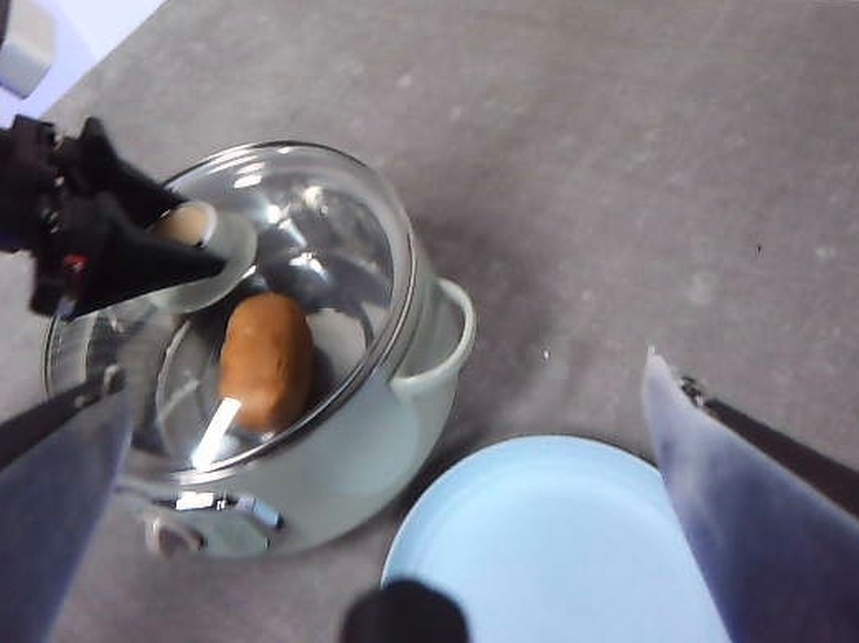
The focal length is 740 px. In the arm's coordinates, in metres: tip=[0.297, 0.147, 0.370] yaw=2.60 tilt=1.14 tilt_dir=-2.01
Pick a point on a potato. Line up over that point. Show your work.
Potato: pixel (262, 358)
Spot straight below the gripper: below the picture
Error right in the picture ≈ -0.138 m
Error up in the picture ≈ 0.194 m
Picture right, in the arm's axes = (cos(yaw), sin(yaw)) = (cos(2.60), sin(2.60)) = (-0.857, 0.516)
Picture up, in the arm's axes = (-sin(yaw), cos(yaw)) = (-0.516, -0.857)
Move = error right · picture right + error up · picture up = -0.138 · (-0.857, 0.516) + 0.194 · (-0.516, -0.857) = (0.018, -0.237) m
Target = tip + move = (0.297, 0.147) + (0.018, -0.237) = (0.315, -0.090) m
Length of the move = √(0.018² + (-0.237)²) = 0.238 m
Already lined up (within 0.02 m)? 0.238 ≥ 0.02, so no
